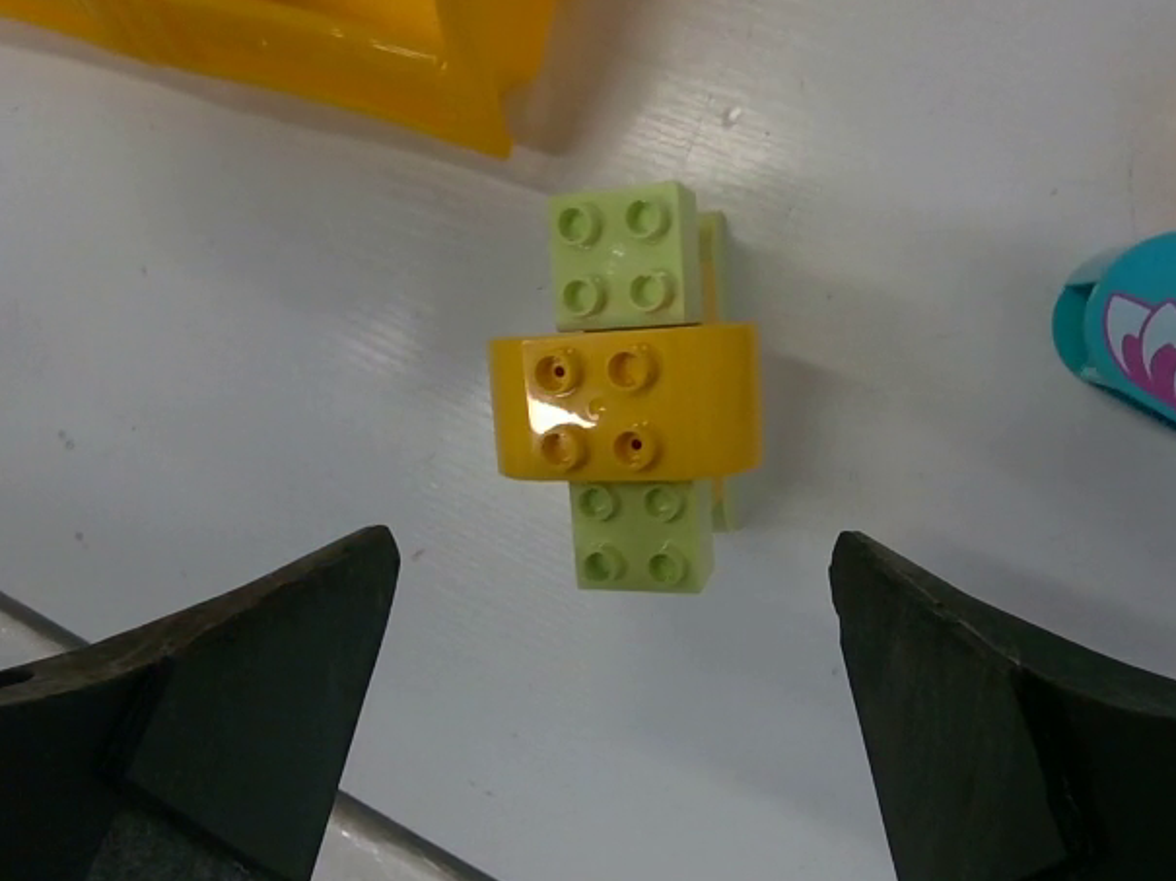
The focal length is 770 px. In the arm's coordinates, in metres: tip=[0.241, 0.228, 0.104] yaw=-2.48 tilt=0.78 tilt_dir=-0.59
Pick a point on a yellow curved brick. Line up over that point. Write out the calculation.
Yellow curved brick: pixel (622, 399)
Going straight down, the gripper lands at: (655, 514)
Offset right in the picture ~ -0.003 m
Offset up in the picture ~ 0.027 m
Picture right, in the arm's axes = (cos(yaw), sin(yaw)) = (cos(-2.48), sin(-2.48)) = (-0.789, -0.614)
Picture up, in the arm's axes = (-sin(yaw), cos(yaw)) = (0.614, -0.789)
Move = offset right * picture right + offset up * picture up = -0.003 * (-0.789, -0.614) + 0.027 * (0.614, -0.789) = (0.019, -0.019) m
Target = tip + move = (0.241, 0.228) + (0.019, -0.019) = (0.260, 0.209) m
Length of the move = sqrt(0.019**2 + (-0.019)**2) = 0.027 m
Lined up to begin with (within 0.02 m)? 0.027 >= 0.02, so no
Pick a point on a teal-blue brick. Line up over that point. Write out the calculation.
Teal-blue brick: pixel (1157, 351)
Going straight down, the gripper lands at: (655, 514)
Offset right in the picture ~ 0.107 m
Offset up in the picture ~ 0.037 m
Picture right, in the arm's axes = (cos(yaw), sin(yaw)) = (cos(-2.48), sin(-2.48)) = (-0.789, -0.614)
Picture up, in the arm's axes = (-sin(yaw), cos(yaw)) = (0.614, -0.789)
Move = offset right * picture right + offset up * picture up = 0.107 * (-0.789, -0.614) + 0.037 * (0.614, -0.789) = (-0.062, -0.095) m
Target = tip + move = (0.241, 0.228) + (-0.062, -0.095) = (0.179, 0.133) m
Length of the move = sqrt((-0.062)**2 + (-0.095)**2) = 0.113 m
Lined up to begin with (within 0.02 m)? 0.113 >= 0.02, so no
